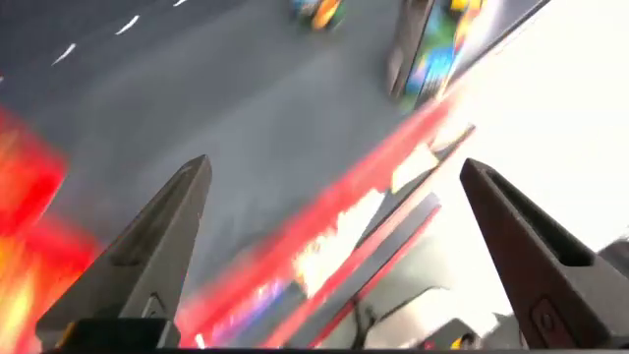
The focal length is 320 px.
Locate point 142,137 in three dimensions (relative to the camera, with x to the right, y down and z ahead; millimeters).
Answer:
(-173, -47, 312)

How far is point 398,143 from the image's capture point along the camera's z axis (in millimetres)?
309

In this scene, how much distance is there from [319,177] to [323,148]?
0.03 m

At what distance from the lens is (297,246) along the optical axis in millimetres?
279

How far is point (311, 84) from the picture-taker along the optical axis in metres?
0.34

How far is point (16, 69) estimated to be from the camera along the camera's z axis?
12.72 inches

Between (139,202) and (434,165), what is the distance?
0.69 meters

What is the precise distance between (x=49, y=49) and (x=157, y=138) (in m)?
0.16

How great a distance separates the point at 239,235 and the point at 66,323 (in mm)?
198

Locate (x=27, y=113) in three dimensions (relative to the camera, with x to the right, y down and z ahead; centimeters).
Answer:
(-30.3, -7.5, 32.9)

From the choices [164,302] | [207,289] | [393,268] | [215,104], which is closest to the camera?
[164,302]

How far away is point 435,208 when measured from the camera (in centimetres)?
119.1

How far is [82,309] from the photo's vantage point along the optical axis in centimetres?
6.6

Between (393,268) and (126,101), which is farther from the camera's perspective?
(393,268)

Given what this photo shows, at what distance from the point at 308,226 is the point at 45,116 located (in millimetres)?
300

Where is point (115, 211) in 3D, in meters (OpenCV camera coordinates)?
(-0.174, 0.023, 0.273)

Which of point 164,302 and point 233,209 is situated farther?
point 233,209

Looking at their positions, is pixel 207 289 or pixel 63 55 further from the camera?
pixel 63 55

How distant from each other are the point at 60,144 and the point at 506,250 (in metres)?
0.38

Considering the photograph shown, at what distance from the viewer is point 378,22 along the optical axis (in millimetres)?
395

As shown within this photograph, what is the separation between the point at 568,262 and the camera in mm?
83

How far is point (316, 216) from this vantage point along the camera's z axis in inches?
10.86

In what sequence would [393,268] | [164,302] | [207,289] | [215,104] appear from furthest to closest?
[393,268]
[215,104]
[207,289]
[164,302]
